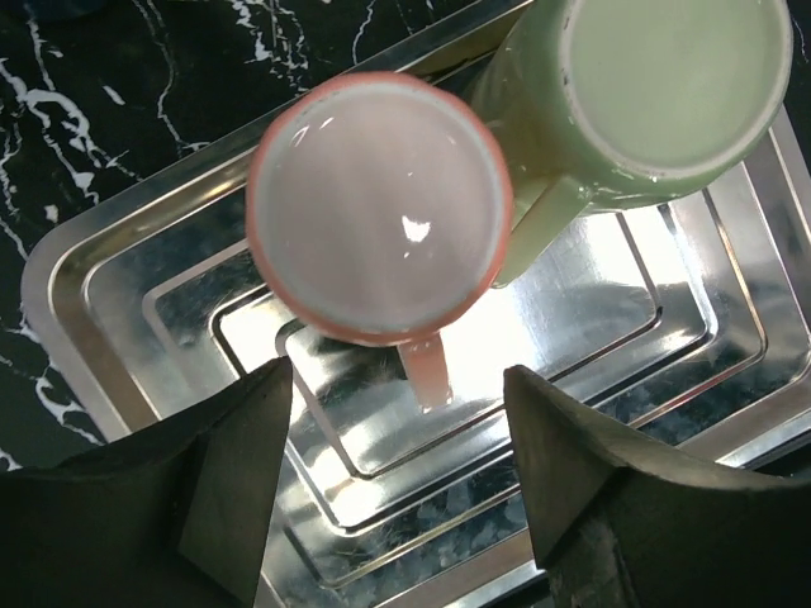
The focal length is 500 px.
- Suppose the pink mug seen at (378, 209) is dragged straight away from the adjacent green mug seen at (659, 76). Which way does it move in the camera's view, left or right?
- Left.
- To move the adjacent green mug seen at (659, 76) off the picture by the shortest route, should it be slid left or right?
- Right.
